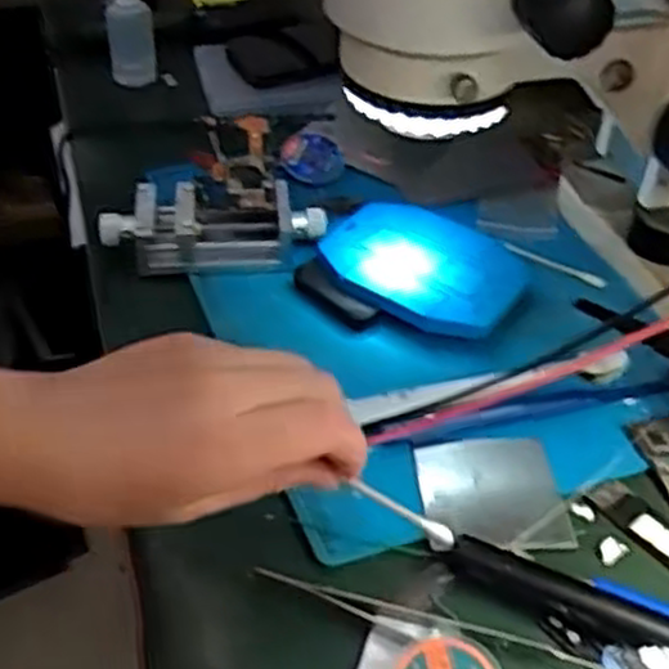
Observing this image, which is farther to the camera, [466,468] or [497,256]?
[497,256]

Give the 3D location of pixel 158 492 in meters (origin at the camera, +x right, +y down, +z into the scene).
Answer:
(-0.067, 0.060, 0.357)

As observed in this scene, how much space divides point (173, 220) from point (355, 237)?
0.379 ft

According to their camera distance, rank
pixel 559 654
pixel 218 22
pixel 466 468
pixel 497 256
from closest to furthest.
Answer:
pixel 559 654 → pixel 466 468 → pixel 497 256 → pixel 218 22

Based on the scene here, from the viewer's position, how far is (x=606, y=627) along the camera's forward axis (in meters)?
0.406

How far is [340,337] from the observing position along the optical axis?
55.4 cm

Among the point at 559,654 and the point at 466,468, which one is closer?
the point at 559,654

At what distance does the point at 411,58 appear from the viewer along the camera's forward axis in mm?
428

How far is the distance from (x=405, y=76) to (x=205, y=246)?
0.197 meters

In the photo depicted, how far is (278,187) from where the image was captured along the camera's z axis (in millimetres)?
602

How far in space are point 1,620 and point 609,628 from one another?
3.257 ft

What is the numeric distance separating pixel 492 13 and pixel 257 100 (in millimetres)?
352

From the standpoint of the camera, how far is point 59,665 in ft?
3.813

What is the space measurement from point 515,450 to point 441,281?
0.111 meters

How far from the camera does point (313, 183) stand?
0.665m

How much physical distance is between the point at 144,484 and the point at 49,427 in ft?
0.141

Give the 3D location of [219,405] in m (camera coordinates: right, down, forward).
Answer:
(-0.042, 0.026, 0.346)

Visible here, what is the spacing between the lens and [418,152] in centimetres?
65.6

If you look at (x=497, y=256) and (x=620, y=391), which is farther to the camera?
(x=497, y=256)

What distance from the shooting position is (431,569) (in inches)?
17.11

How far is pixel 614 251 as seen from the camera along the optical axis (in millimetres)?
594

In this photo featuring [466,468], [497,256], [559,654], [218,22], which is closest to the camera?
[559,654]

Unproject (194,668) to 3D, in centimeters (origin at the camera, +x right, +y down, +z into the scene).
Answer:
(-5.8, 13.8, 39.0)
